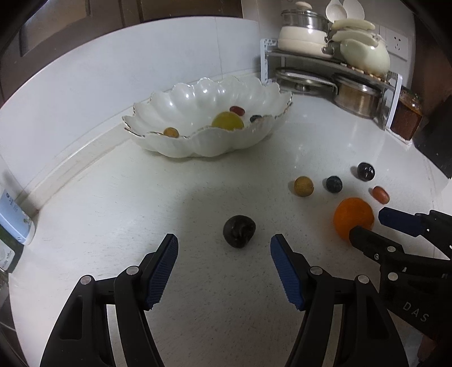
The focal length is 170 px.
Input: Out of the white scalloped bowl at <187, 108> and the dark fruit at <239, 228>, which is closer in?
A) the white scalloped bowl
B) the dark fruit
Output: B) the dark fruit
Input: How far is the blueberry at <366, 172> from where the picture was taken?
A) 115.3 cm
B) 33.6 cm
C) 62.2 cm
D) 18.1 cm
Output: D) 18.1 cm
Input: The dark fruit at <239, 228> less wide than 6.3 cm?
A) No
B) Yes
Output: B) Yes
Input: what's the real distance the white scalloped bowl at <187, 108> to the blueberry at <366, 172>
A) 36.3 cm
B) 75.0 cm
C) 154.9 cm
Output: A) 36.3 cm
